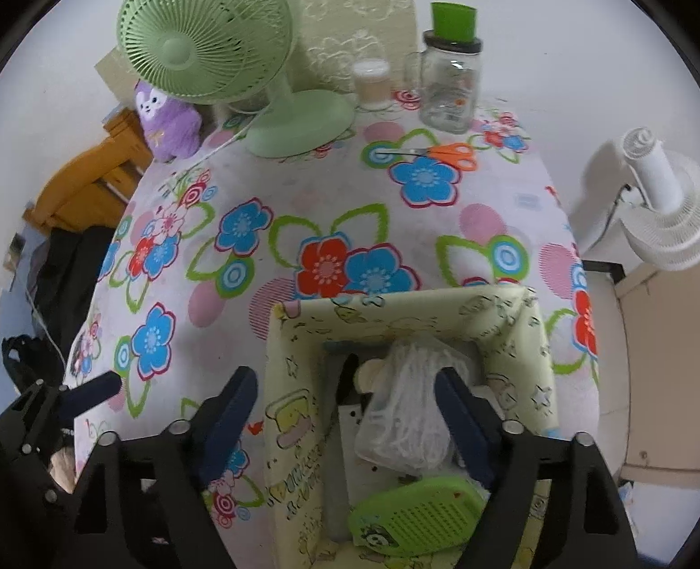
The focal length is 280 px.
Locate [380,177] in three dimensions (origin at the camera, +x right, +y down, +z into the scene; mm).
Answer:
(36, -126, 305)

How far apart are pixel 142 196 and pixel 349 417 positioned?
1.708ft

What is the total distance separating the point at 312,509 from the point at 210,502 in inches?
5.77

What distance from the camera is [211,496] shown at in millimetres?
190

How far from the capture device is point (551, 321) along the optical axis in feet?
0.691

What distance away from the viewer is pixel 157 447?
59 millimetres

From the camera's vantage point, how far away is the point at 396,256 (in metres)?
0.261

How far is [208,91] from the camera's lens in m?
0.218

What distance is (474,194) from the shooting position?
0.911ft

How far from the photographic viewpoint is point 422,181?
293 mm

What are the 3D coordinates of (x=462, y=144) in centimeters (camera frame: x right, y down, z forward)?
(15.0, -18.8, 31.3)

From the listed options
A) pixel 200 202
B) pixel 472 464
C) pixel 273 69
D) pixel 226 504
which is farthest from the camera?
pixel 200 202

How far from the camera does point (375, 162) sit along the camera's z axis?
1.040 ft

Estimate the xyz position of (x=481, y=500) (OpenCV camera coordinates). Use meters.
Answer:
(0.080, 0.127, 0.113)

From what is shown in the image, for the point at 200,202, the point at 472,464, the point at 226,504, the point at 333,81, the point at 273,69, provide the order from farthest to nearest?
the point at 333,81 → the point at 200,202 → the point at 273,69 → the point at 226,504 → the point at 472,464

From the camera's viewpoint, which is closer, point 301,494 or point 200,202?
point 301,494

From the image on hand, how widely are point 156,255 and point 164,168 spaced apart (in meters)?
0.227

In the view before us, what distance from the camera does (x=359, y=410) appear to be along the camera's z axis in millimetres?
183

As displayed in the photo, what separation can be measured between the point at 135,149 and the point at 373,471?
0.713 m

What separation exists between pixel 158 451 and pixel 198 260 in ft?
0.944

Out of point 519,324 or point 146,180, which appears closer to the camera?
point 519,324

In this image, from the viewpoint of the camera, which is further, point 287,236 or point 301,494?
point 287,236

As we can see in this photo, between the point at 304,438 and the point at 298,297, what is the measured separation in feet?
0.456
